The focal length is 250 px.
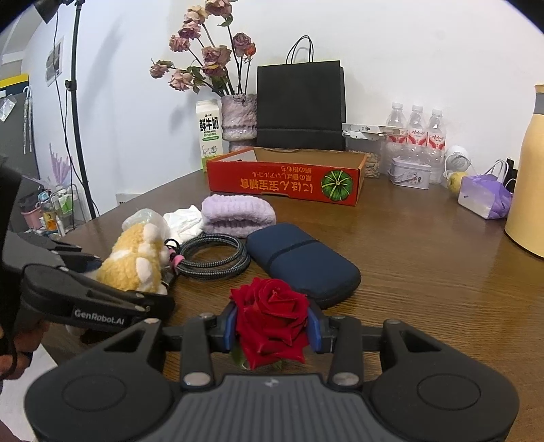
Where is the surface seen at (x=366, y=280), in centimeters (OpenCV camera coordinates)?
(9.9, 3.7, 25.4)

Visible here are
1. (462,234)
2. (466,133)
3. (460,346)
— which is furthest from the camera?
(466,133)

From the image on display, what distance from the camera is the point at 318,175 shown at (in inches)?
17.46

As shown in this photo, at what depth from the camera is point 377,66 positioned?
1.852 ft

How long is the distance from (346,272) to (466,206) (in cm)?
44.4

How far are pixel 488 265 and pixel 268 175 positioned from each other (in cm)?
41.9

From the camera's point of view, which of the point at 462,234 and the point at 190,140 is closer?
the point at 462,234

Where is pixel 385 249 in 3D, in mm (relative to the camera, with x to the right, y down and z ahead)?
(148, 6, 308)

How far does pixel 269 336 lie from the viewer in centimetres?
11.3

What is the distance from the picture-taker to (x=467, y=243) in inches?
12.17

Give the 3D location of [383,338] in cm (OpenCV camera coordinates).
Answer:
(4.1, 3.4, 8.3)

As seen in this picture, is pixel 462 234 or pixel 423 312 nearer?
pixel 423 312

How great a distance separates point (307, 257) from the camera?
24.5 centimetres

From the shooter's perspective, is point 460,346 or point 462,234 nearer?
point 460,346

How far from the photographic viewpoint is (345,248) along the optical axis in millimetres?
317

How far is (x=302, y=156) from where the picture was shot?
65.9 centimetres

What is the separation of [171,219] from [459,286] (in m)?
0.407

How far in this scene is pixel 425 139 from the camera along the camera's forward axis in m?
0.575

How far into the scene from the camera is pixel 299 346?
0.379 feet

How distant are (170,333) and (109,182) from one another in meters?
1.539

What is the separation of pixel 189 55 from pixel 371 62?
26.76 inches

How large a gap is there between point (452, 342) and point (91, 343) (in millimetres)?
322

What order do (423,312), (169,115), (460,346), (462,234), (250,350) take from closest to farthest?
1. (250,350)
2. (460,346)
3. (423,312)
4. (462,234)
5. (169,115)
